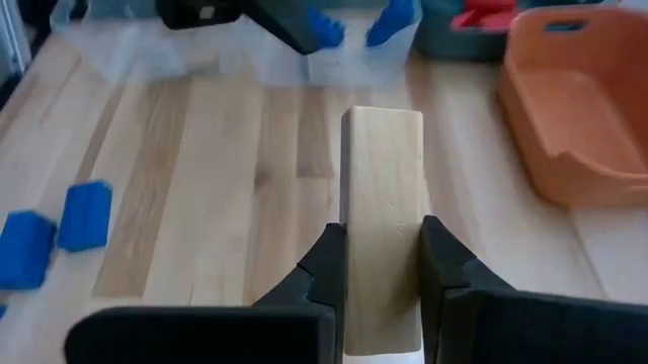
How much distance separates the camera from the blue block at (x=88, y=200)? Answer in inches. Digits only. 12.1
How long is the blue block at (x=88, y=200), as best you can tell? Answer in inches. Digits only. 2.6
